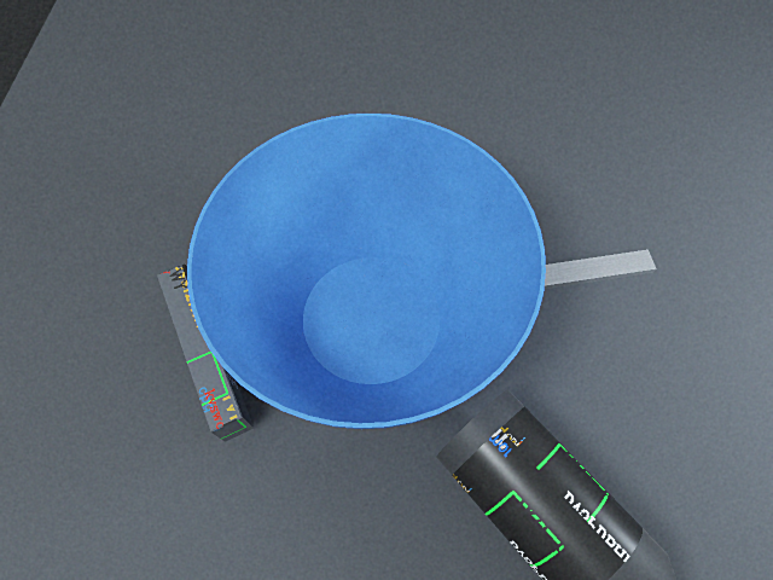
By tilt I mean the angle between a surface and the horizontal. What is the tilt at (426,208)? 61 degrees
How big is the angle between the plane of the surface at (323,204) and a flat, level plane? 61 degrees
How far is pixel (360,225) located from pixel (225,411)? 17.4 centimeters
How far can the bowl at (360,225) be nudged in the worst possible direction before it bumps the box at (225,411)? 3.0 centimeters
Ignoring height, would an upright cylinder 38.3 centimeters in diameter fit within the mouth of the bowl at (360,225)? no
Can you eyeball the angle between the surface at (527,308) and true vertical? 12 degrees
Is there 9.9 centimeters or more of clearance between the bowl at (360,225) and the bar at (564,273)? no
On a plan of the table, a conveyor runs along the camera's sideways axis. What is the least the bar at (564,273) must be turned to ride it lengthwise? 9 degrees
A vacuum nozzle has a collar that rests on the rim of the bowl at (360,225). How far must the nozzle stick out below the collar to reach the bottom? 10.7 centimeters
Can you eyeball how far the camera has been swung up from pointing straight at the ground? 26 degrees
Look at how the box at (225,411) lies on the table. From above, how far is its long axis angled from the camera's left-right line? 64 degrees
